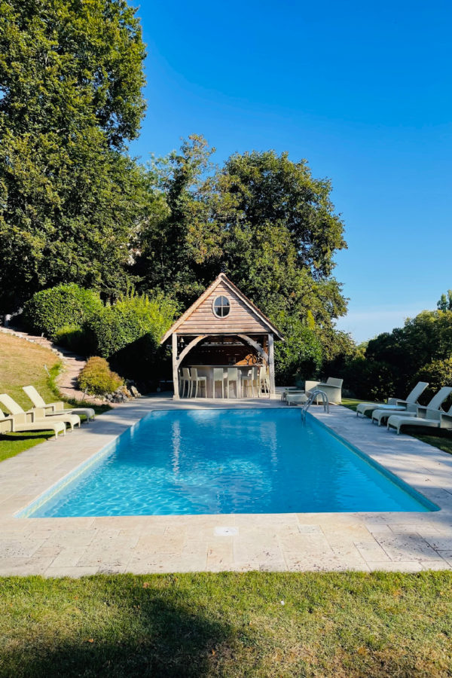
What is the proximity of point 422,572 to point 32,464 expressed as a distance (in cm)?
651

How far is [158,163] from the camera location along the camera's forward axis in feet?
130

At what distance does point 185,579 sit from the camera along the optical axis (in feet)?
12.1

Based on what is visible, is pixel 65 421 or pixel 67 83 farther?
pixel 67 83

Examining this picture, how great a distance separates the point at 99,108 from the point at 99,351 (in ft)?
62.4

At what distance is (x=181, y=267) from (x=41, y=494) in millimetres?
23992

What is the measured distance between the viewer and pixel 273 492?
282 inches

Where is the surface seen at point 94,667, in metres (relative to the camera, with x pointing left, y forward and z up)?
(0.82, 2.68, -2.06)

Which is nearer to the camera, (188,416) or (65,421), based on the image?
(65,421)

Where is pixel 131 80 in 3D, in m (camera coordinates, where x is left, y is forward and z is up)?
(6.51, 29.48, 17.81)

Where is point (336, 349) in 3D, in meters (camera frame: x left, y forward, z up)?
(-6.57, 25.50, -0.65)

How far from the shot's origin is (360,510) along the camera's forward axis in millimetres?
6242

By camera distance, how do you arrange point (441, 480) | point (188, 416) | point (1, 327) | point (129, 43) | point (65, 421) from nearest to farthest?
1. point (441, 480)
2. point (65, 421)
3. point (188, 416)
4. point (1, 327)
5. point (129, 43)

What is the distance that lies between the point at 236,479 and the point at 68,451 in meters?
3.47

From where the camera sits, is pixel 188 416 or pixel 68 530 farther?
pixel 188 416

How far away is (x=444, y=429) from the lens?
10.9m

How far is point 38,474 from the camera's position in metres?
7.04

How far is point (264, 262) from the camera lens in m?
26.6

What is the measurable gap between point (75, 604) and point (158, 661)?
941 millimetres

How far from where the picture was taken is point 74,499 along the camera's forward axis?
21.9ft

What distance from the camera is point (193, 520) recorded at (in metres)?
5.19

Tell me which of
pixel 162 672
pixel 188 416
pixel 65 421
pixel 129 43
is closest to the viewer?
pixel 162 672

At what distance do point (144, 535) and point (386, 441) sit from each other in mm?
6504
